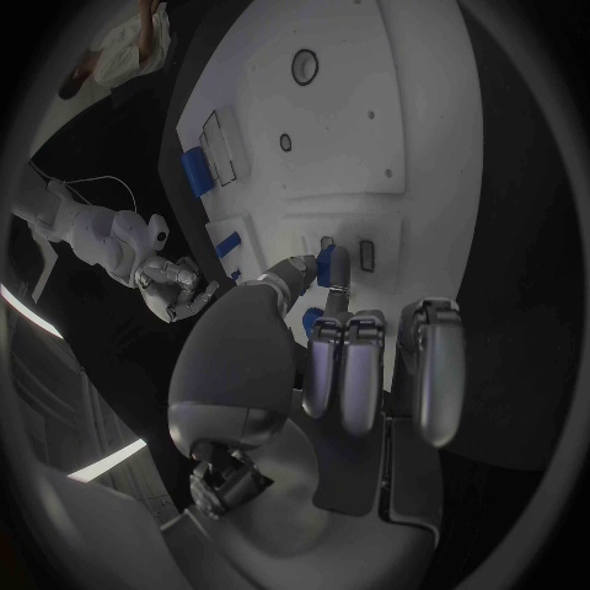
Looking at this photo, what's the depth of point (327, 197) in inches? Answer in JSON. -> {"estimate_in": 5.1}
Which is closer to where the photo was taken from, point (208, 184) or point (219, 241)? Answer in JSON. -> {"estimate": "point (208, 184)"}
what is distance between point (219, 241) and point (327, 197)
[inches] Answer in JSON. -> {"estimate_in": 8.6}
